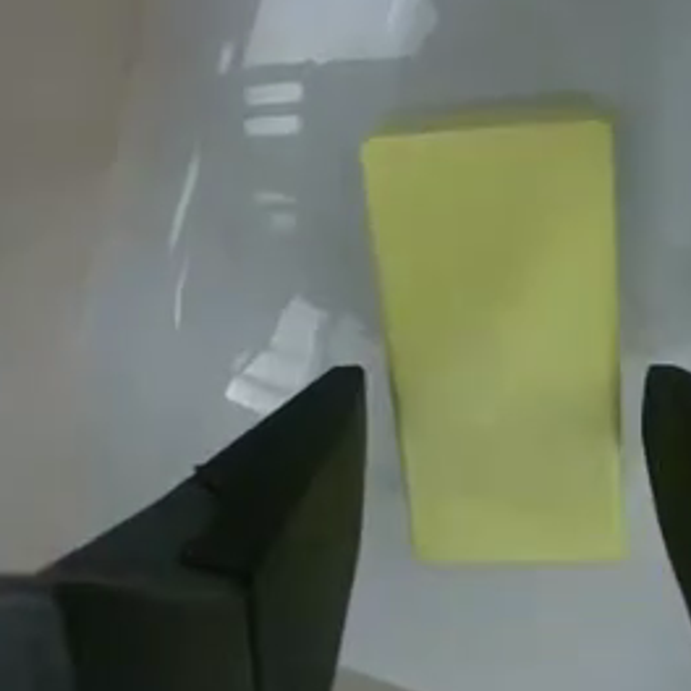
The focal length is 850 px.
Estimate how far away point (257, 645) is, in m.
0.065
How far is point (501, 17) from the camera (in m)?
0.116
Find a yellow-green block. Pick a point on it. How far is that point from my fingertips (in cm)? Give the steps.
Where the fingertips would meet: pixel (497, 413), depth ≈ 11.0 cm
Yellow-green block: pixel (496, 333), depth ≈ 9.9 cm
Forward = object depth - fingertip depth = 9.9 - 11.0 = -1.1 cm
Right of the fingertips ≈ -0.1 cm
Down from the fingertips ≈ -1.1 cm
Straight-line distance = √(forward² + right² + down²) = √((-1.1)² + (-0.1)² + (-1.1)²) = 1.6 cm
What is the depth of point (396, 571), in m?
0.143
